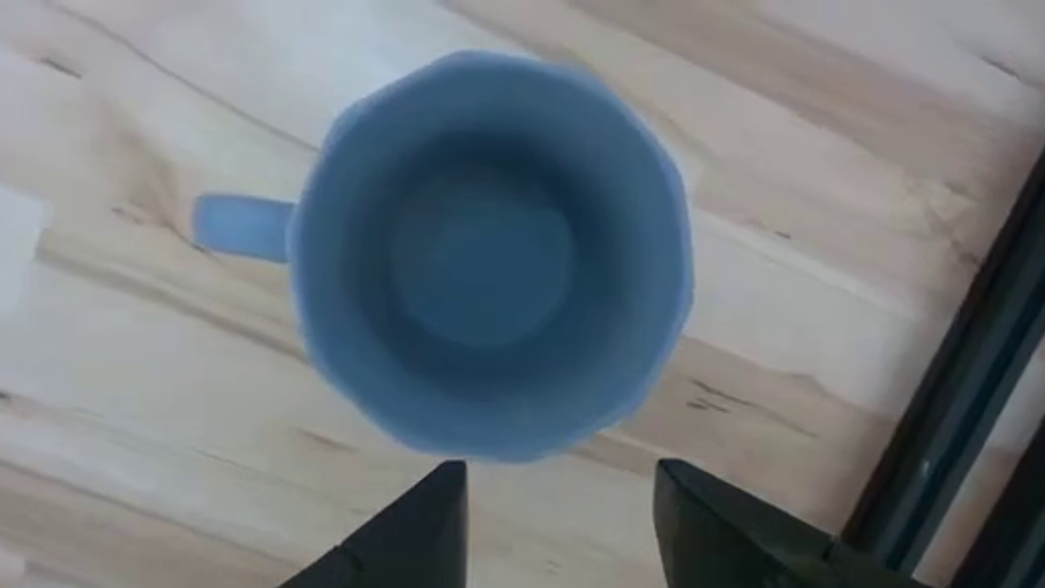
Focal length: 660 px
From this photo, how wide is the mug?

Probably around 9.0 cm.

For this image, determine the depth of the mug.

That's 23.2 cm.

